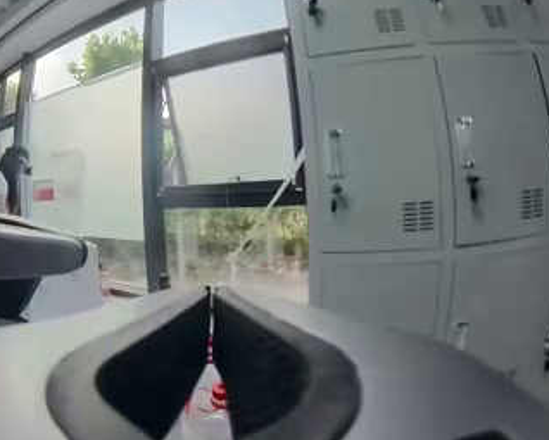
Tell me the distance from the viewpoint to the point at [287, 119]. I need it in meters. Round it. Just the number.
1.3
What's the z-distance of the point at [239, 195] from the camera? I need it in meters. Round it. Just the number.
1.3
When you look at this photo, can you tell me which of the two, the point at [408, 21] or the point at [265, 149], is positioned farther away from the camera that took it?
point at [265, 149]
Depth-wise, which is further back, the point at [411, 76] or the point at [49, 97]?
point at [49, 97]
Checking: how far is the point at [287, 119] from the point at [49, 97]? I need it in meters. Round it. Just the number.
2.1
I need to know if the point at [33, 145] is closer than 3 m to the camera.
Yes.
